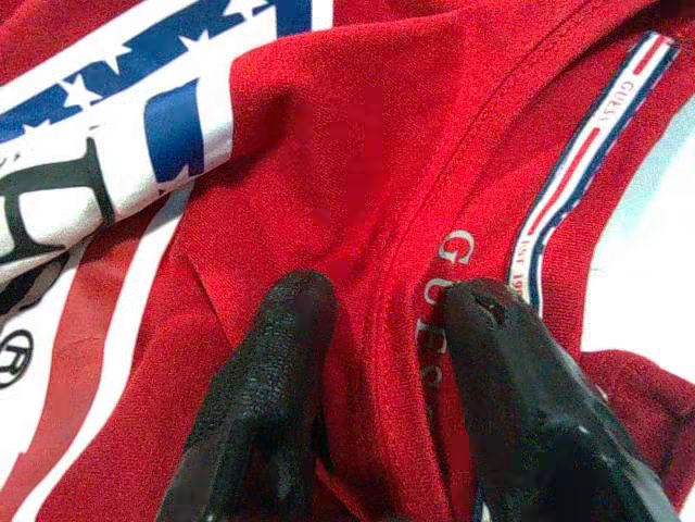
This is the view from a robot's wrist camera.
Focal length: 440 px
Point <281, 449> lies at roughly 0.06 m from the camera.
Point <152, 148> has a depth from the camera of 0.10 m.
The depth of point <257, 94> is 0.10 m.
